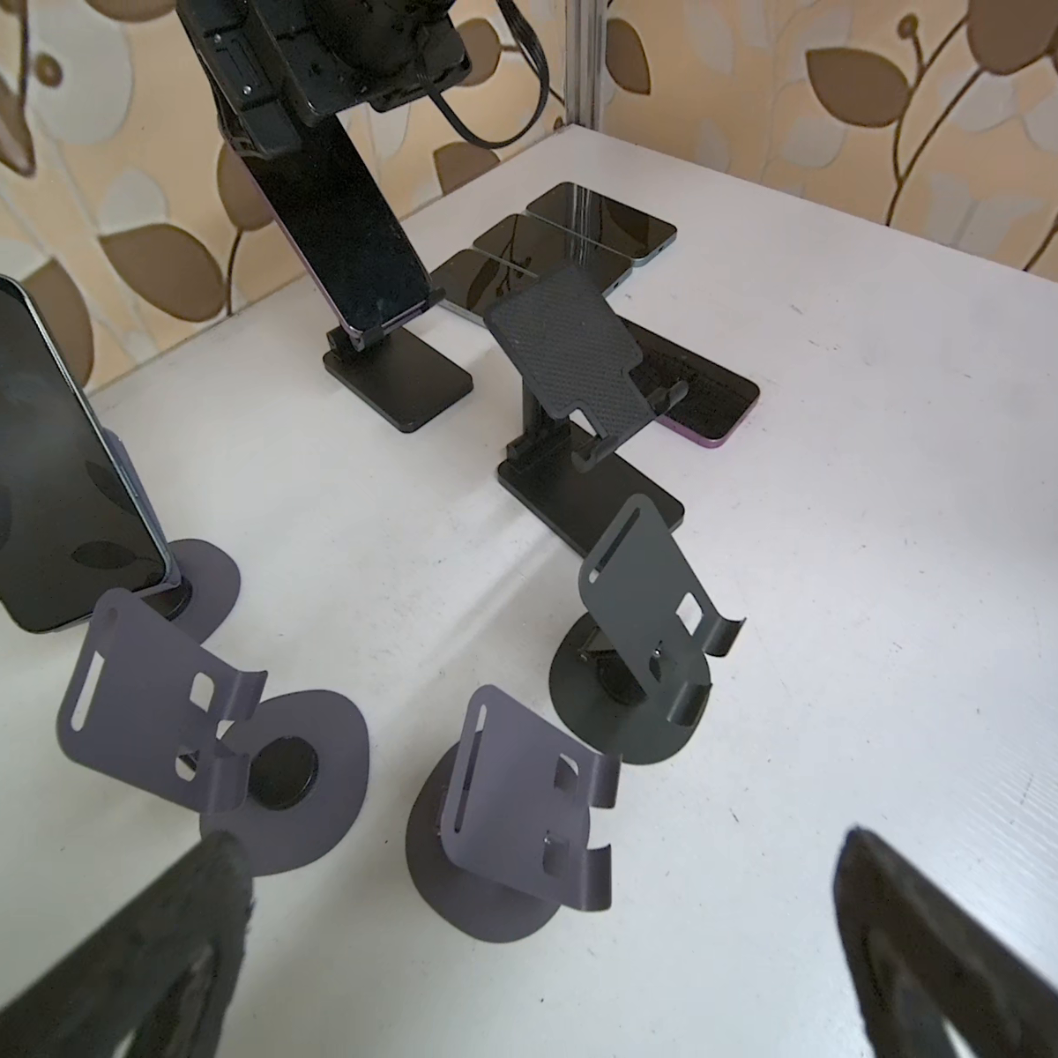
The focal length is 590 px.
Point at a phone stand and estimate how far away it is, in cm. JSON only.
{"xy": [502, 861], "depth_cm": 20.8}
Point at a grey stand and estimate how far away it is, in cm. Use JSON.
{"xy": [196, 604], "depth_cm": 35.6}
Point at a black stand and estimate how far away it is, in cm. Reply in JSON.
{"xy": [401, 376], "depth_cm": 46.1}
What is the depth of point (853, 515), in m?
0.379
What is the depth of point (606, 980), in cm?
24.6
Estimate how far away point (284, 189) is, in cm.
36.9
